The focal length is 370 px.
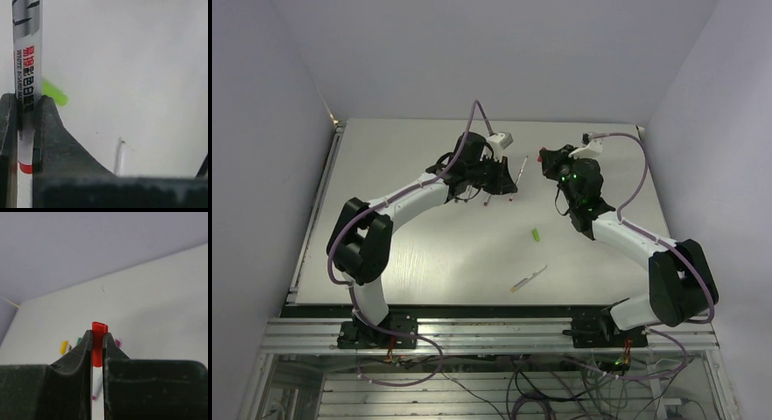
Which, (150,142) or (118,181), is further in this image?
(150,142)

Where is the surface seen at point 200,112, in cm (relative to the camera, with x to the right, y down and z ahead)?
(11.3, 0.9, 46.4)

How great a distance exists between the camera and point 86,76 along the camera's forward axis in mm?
356

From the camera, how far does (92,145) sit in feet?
1.19

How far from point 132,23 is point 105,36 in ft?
0.13

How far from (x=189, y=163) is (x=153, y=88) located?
0.337ft

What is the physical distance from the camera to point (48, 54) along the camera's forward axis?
330 millimetres

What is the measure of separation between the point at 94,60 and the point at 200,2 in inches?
7.33

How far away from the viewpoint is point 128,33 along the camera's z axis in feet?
1.28

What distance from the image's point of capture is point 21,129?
105 millimetres

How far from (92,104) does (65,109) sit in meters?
0.03

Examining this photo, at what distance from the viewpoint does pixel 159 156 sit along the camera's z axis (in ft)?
1.37

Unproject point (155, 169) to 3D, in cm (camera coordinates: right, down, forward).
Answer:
(5.3, 6.9, 41.4)

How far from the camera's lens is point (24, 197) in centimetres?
4.2

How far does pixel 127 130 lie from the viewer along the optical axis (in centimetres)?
38.9

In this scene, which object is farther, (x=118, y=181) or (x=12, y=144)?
(x=12, y=144)

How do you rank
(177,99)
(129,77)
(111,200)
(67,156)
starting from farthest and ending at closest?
1. (177,99)
2. (129,77)
3. (67,156)
4. (111,200)

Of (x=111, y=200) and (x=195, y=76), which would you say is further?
(x=195, y=76)

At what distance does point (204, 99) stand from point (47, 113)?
37.6 centimetres

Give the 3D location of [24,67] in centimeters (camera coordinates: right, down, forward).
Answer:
(-2.7, -1.2, 12.1)

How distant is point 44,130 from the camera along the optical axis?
0.341 ft

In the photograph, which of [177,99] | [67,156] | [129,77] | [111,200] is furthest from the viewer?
[177,99]

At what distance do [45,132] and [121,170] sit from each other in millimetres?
289
